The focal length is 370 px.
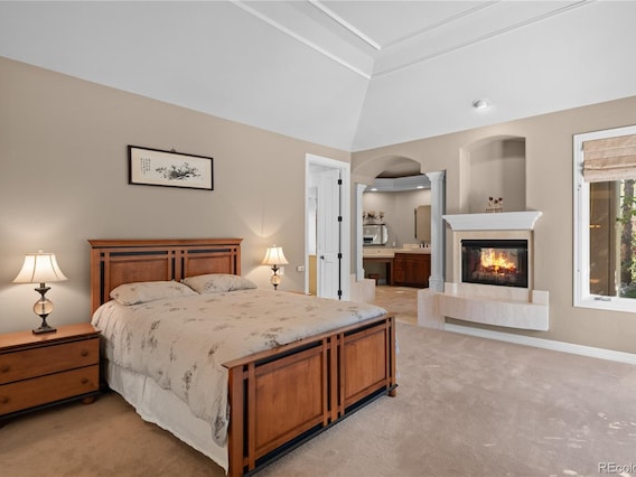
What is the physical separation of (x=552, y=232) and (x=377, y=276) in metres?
5.75

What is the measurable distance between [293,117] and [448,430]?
158 inches

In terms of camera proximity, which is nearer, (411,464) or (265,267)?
(411,464)

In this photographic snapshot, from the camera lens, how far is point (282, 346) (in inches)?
88.0

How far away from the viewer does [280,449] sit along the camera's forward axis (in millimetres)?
2171

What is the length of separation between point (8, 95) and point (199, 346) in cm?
265

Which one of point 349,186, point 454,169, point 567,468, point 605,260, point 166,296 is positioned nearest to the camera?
point 567,468

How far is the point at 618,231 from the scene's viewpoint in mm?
4185

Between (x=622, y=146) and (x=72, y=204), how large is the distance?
544 cm

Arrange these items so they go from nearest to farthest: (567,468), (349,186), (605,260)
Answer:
1. (567,468)
2. (605,260)
3. (349,186)

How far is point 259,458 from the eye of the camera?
205 centimetres

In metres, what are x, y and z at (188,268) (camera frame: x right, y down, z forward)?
(-1.41, 0.32, 4.03)

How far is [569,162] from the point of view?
4.29 meters

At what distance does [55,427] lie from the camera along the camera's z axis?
2.57 m

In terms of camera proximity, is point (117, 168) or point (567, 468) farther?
point (117, 168)

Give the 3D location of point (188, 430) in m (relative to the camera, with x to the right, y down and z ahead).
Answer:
(-0.79, 1.18, 2.27)

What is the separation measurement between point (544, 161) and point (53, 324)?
17.7ft

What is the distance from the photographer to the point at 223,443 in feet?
6.36

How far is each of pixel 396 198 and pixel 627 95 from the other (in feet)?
20.4

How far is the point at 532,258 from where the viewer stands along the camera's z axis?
15.0ft

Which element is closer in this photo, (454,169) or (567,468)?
(567,468)

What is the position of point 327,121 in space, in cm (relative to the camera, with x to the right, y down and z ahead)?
(13, -169, 539)

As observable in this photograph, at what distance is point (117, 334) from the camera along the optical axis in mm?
2917
